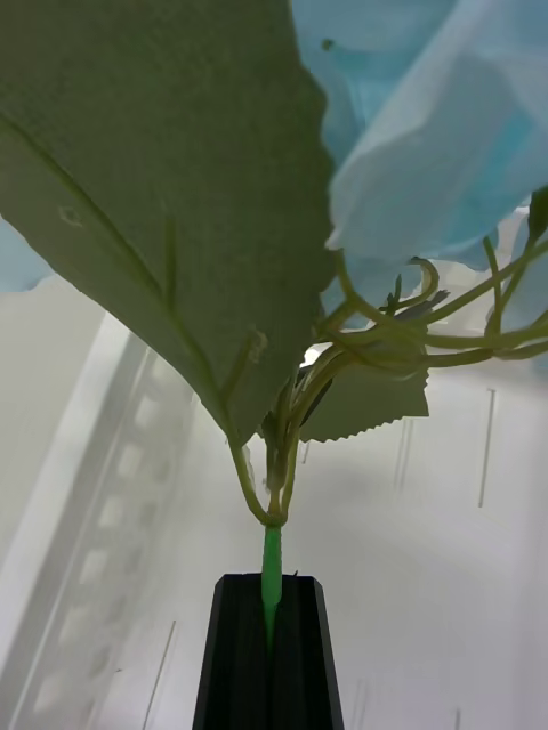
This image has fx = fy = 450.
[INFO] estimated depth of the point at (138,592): 10 inches.
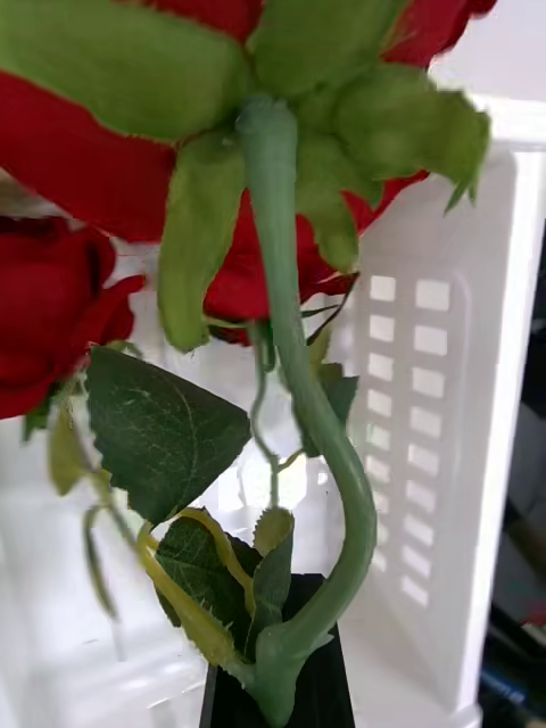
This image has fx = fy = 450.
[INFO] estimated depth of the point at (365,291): 11 inches.
